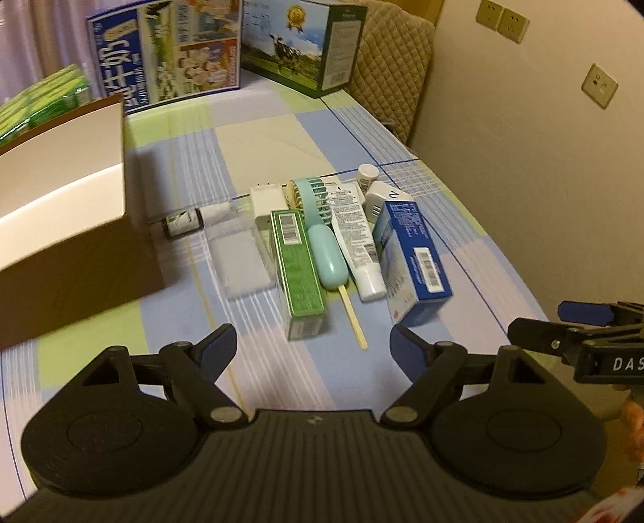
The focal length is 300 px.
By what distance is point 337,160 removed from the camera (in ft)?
1.465

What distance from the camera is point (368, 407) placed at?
0.248m

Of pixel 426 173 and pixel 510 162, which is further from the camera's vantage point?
pixel 510 162

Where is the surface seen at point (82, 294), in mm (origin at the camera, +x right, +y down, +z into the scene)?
(-221, 38, 223)

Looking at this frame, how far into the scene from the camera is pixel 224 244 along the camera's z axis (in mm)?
332

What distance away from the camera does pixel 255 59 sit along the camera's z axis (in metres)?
0.570

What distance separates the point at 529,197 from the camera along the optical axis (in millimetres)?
720

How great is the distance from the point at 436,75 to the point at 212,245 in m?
0.949

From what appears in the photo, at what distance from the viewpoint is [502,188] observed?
2.617ft

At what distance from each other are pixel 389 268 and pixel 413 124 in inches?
36.80

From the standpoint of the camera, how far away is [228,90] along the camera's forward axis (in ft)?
1.753

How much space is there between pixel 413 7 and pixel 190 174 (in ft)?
2.780

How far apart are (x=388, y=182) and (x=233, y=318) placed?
29.7 centimetres

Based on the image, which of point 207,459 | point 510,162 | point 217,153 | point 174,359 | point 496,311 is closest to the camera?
point 207,459

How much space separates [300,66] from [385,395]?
0.579m

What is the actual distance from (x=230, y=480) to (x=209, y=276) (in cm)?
28.4

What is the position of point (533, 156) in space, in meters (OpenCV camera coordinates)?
(0.628, -0.284, 0.660)

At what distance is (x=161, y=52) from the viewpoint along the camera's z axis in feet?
1.291

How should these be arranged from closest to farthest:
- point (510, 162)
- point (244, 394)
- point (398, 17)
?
1. point (244, 394)
2. point (398, 17)
3. point (510, 162)

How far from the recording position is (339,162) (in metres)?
0.444

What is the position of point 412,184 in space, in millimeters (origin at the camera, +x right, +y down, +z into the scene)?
(153, -111, 441)

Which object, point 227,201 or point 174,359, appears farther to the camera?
point 227,201

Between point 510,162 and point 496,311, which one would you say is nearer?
point 496,311
